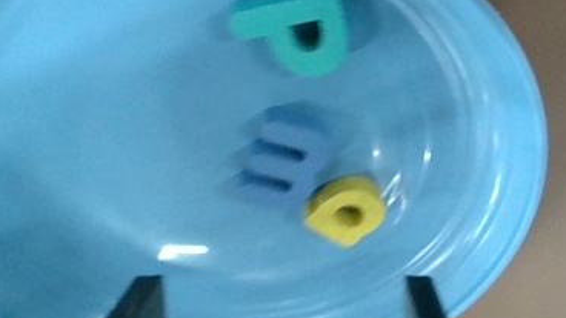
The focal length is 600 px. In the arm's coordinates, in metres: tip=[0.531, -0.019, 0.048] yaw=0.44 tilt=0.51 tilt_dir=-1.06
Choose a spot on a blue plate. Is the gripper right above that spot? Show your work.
Blue plate: at (62, 102)
Spot straight below the gripper: (284, 192)
Gap right in the image ~ -0.065 m
Gap up in the image ~ 0.037 m
Image right, in the arm's axes = (cos(yaw), sin(yaw)) = (cos(0.44), sin(0.44)) = (0.905, 0.426)
Image up, in the arm's axes = (-sin(yaw), cos(yaw)) = (-0.426, 0.905)
Move = gap right * image right + gap up * image up = -0.065 * (0.905, 0.426) + 0.037 * (-0.426, 0.905) = (-0.075, 0.006) m
New position = tip + move = (0.531, -0.019) + (-0.075, 0.006) = (0.456, -0.013) m
Length of the move = sqrt((-0.075)**2 + 0.006**2) = 0.075 m
Lined up (within 0.02 m)? 0.075 >= 0.02, so no
